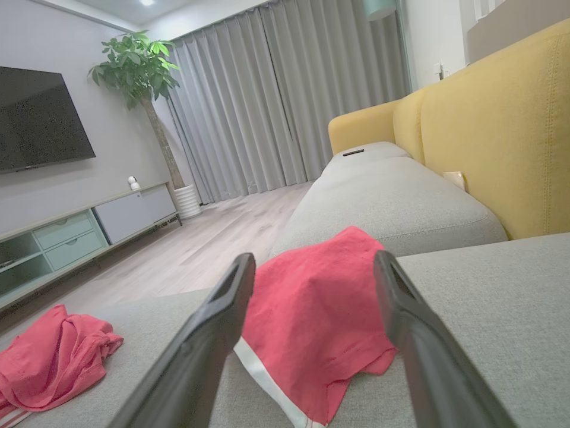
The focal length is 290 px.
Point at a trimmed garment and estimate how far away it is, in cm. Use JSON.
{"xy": [310, 315], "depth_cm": 23.5}
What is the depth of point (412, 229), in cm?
65.3
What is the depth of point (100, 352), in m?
0.36
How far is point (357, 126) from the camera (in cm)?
277.4
